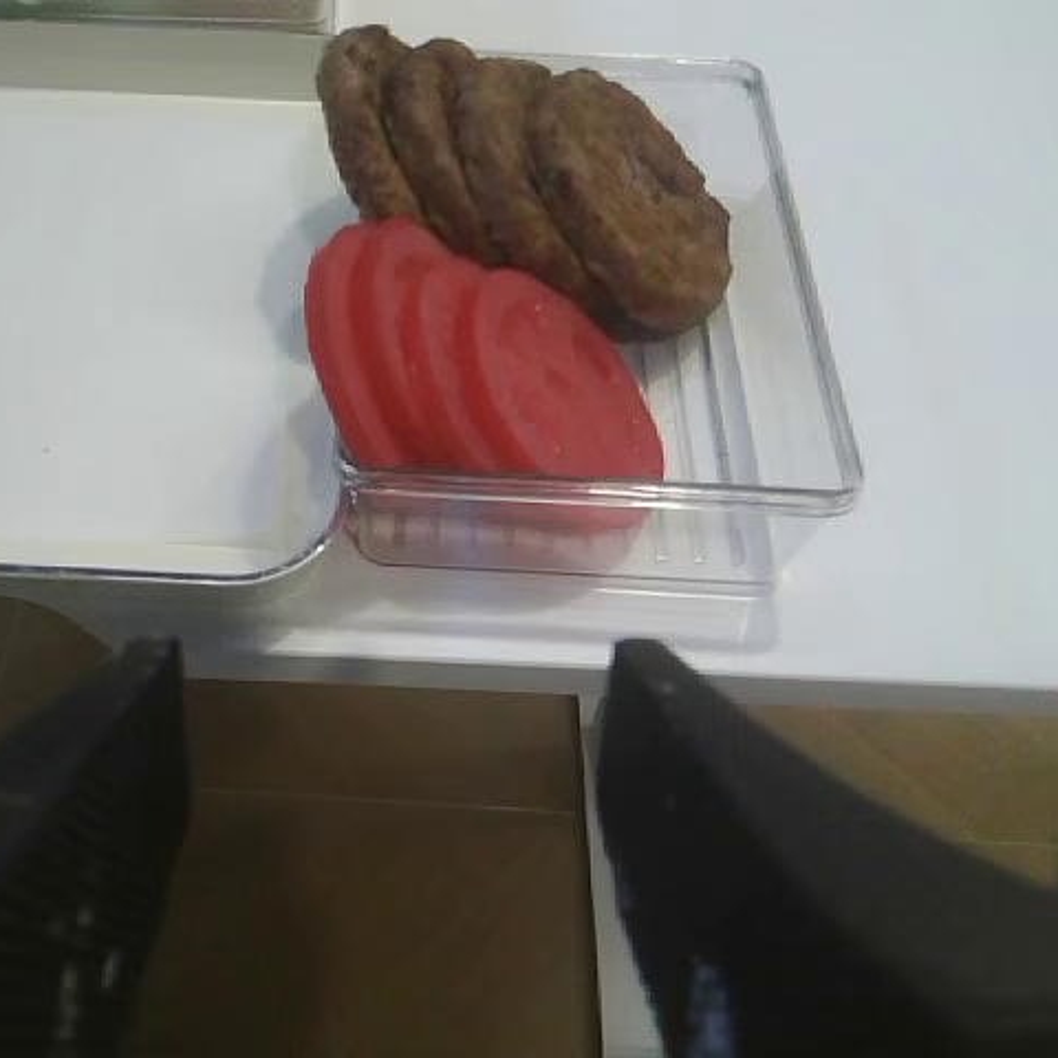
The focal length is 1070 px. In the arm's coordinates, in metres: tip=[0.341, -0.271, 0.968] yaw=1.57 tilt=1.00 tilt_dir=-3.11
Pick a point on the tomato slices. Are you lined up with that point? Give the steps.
Tomato slices: pixel (483, 375)
Spot straight below the gripper: (425, 982)
Gap right in the image ≈ 0.017 m
Gap up in the image ≈ 0.132 m
Image right, in the arm's axes = (cos(yaw), sin(yaw)) = (cos(1.57), sin(1.57)) = (0.001, 1.000)
Image up, in the arm's axes = (-sin(yaw), cos(yaw)) = (-1.000, 0.001)
Move = gap right × image right + gap up × image up = 0.017 × (0.001, 1.000) + 0.132 × (-1.000, 0.001) = (-0.132, 0.017) m
Goal = tip + move = (0.341, -0.271) + (-0.132, 0.017) = (0.209, -0.254) m
Distance to move = √((-0.132)² + 0.017²) = 0.133 m
Lined up (within 0.02 m)? 0.133 ≥ 0.02, so no
